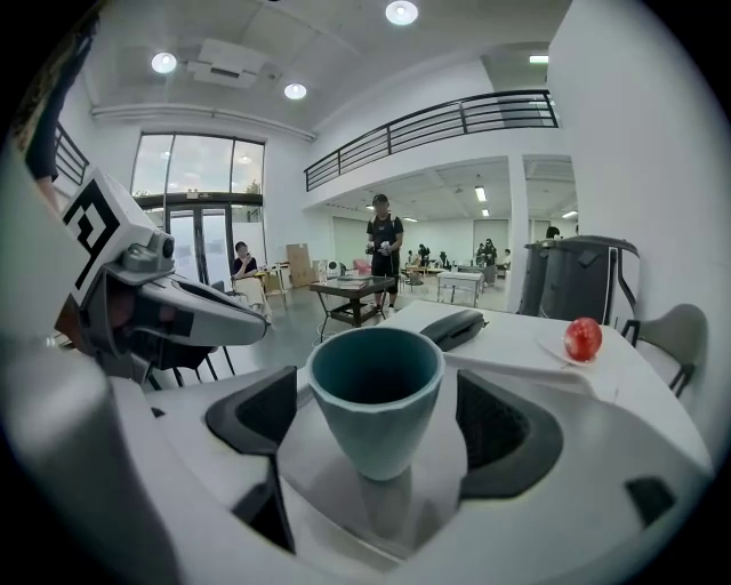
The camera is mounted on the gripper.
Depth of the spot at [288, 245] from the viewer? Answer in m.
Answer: Around 4.60 m.
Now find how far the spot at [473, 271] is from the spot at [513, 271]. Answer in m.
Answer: Around 1.97 m.
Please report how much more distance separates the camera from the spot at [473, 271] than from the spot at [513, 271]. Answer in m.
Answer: Around 1.89 m.
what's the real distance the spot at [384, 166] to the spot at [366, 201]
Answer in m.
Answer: Around 2.01 m.
